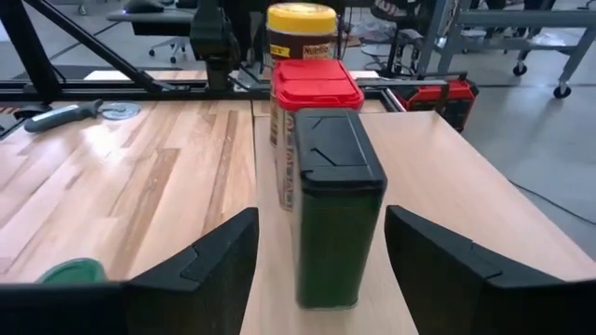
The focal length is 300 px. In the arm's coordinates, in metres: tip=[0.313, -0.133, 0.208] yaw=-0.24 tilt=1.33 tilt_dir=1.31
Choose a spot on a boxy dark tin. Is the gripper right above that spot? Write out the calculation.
Boxy dark tin: at (331, 219)
Going straight down, the gripper lands at: (325, 219)
Offset right in the picture ≈ 0.003 m
Offset up in the picture ≈ 0.003 m
Picture right, in the arm's axes = (cos(yaw), sin(yaw)) = (cos(-0.24), sin(-0.24)) = (0.971, -0.238)
Picture up, in the arm's axes = (-sin(yaw), cos(yaw)) = (0.238, 0.971)
Move = offset right · picture right + offset up · picture up = 0.003 · (0.971, -0.238) + 0.003 · (0.238, 0.971) = (0.004, 0.002) m
New position = tip + move = (0.313, -0.133) + (0.004, 0.002) = (0.317, -0.131) m
Distance to move = √(0.004² + 0.002²) = 0.004 m
Lined up (within 0.02 m)? 0.004 < 0.02, so yes
